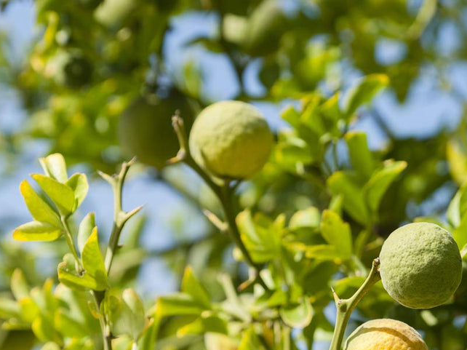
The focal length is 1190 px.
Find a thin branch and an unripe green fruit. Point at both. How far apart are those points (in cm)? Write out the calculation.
Thin branch: at (337, 342), depth ≈ 55.5 cm
Unripe green fruit: at (420, 265), depth ≈ 54.0 cm
Offset in the image plane ≈ 5.1 cm
Depth offset = 55.5 - 54.0 = 1.5 cm
Straight-line distance = √(offset in the image plane² + depth offset²) = √(5.1² + 1.5²) = 5.3 cm
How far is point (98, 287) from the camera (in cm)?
58.6
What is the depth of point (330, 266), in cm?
69.1
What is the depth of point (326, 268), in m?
0.69
